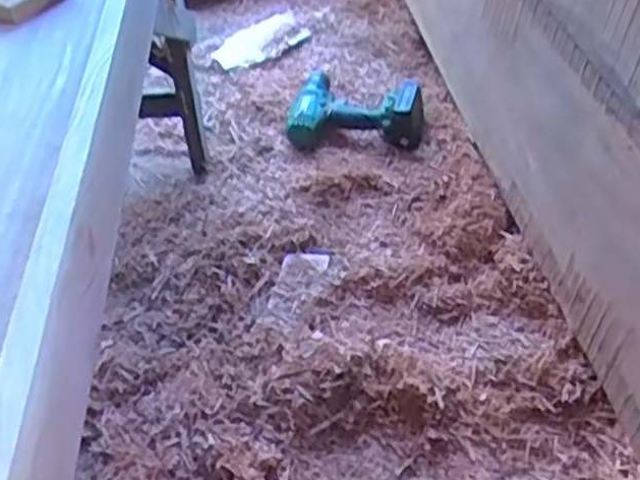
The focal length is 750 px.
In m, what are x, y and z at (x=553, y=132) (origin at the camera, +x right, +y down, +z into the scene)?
(0.254, -0.117, 0.813)

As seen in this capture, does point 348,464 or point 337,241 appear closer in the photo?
point 348,464

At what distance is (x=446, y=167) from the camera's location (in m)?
1.030

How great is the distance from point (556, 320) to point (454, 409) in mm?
161

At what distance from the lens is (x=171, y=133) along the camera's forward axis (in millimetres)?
1224

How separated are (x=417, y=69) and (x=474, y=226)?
40.9 cm

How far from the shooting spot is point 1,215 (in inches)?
15.63

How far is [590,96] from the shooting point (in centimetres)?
73.4

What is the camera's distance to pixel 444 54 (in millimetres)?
1132

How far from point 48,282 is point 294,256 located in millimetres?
699

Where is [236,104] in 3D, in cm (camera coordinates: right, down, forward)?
(-14.1, -23.0, 127.8)

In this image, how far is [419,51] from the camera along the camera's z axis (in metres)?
1.252

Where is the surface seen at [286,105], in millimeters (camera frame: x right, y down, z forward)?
(-55, -222, 1241)

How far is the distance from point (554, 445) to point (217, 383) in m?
0.361

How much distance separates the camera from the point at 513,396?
0.801 m

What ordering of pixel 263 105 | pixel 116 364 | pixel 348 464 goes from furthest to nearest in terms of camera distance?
pixel 263 105
pixel 116 364
pixel 348 464

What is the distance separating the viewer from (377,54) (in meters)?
1.312

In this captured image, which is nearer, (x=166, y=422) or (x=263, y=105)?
(x=166, y=422)

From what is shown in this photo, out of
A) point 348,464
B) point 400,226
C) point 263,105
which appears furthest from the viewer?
point 263,105

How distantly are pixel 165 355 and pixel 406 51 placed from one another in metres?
0.679

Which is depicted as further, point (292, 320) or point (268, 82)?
point (268, 82)

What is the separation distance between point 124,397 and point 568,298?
1.666 feet

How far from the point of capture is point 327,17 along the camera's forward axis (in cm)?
141.5
